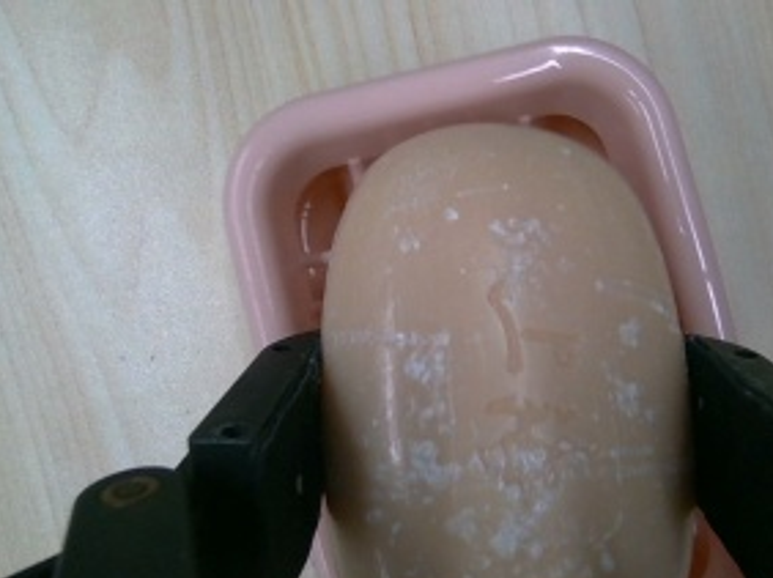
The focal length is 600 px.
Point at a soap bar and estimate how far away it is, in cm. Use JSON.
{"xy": [505, 387], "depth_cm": 7.0}
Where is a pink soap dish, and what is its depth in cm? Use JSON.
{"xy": [566, 86], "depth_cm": 10.9}
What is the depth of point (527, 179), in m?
0.077
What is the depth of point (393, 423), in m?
0.072
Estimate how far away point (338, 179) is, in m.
0.112
